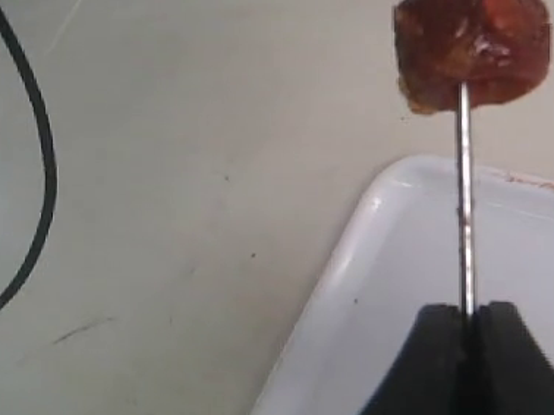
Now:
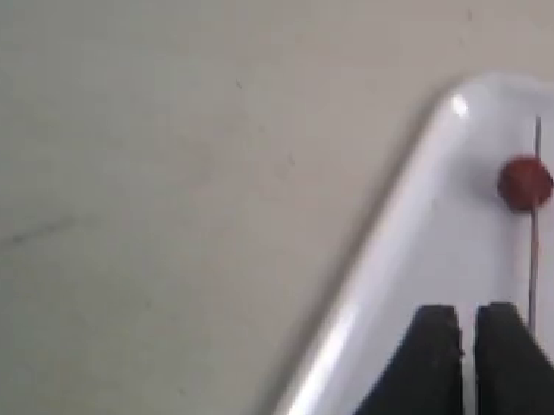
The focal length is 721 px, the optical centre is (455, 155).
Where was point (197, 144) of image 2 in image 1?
[186, 245]
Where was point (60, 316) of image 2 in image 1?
out of view
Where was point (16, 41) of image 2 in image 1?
[85, 150]
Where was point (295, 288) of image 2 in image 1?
[237, 400]
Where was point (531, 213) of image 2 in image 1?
hidden
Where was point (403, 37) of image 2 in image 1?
[351, 118]
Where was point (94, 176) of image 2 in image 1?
[117, 280]
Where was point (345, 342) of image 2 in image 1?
out of view
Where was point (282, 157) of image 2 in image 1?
[243, 257]
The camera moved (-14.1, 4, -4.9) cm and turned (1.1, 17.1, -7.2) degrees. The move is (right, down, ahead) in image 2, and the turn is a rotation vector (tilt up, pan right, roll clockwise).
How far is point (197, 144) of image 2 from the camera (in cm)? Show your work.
In image 1: (186, 245)
Lens distortion: small
Without the rotation = (186, 245) rotated by (-1.1, -17.1, 7.2) degrees = (-113, 221)
Disparity in x = -113 − 197 = -310 px
Pixels from centre = -113 − 455 = -568 px
Depth = (focal length × move right − pixels from centre × move ahead) / disparity = (721 × (-14.1) − (-568) × (-4.9)) / (-310) = (-10166.1 − 2783.2) / (-310) = -12949.3 / (-310) = 41.8 cm
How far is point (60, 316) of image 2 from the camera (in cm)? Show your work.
In image 1: out of view, so can't triangulate
Depth ≈ 38.2 cm
